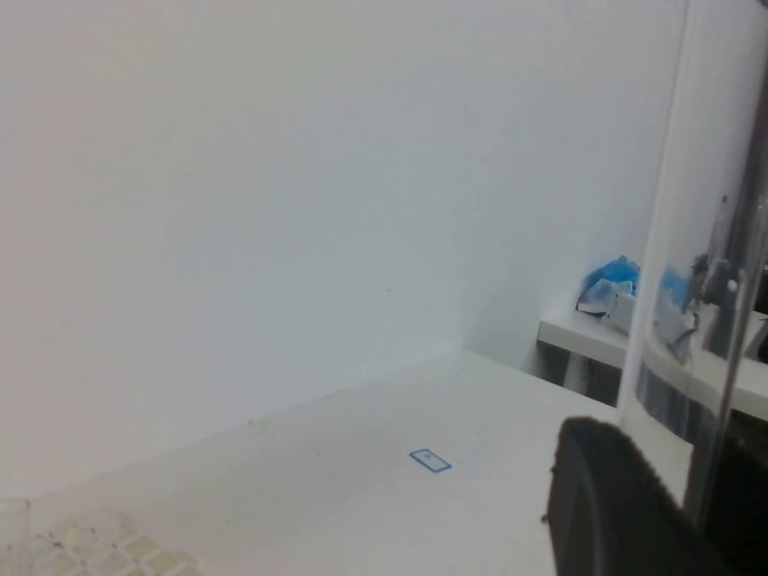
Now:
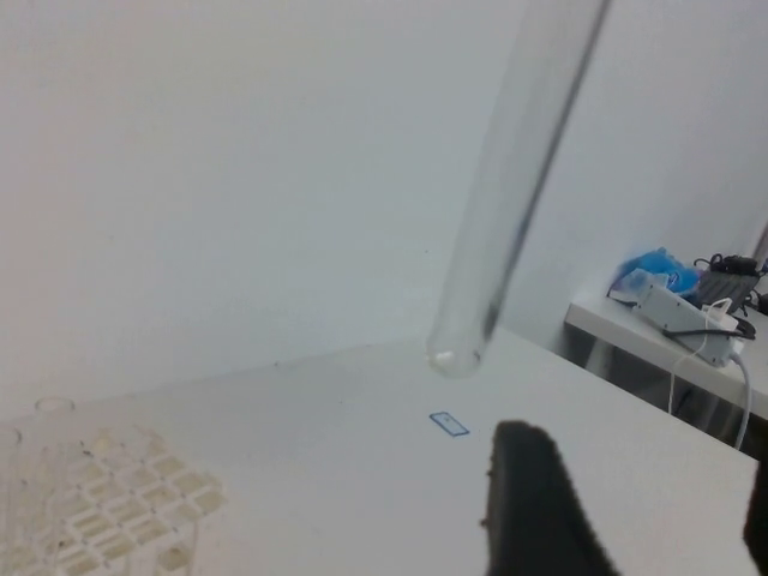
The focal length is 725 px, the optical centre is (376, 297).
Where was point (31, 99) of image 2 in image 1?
out of view
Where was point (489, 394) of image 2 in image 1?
[467, 424]
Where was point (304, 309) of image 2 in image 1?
[271, 362]
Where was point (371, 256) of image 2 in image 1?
[333, 301]
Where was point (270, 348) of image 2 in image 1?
[242, 406]
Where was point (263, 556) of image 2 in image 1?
out of view
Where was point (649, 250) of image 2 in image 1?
[611, 259]
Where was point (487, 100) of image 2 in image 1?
[430, 135]
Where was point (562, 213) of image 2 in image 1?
[519, 234]
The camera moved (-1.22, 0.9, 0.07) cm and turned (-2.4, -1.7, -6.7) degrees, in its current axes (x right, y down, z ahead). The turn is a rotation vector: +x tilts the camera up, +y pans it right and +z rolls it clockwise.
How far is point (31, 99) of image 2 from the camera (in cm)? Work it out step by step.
Same point in image 1: out of view, so can't triangulate
Depth ~ 37.1 cm
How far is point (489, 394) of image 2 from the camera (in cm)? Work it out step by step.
Same point in image 1: (467, 424)
Lens distortion: small
With the camera's turn undone = (467, 424) rotated by (2.4, 1.7, 6.7) degrees = (475, 404)
Disparity in x = 475 - 489 = -14 px
Pixels from centre = 475 - 376 = 99 px
Depth = (focal length * move right - pixels from centre * move ahead) / disparity = (725 * (-1.22) - 99 * 0.07) / (-14) = (-884.5 - 6.93) / (-14) = -891.43 / (-14) = 63.7 cm
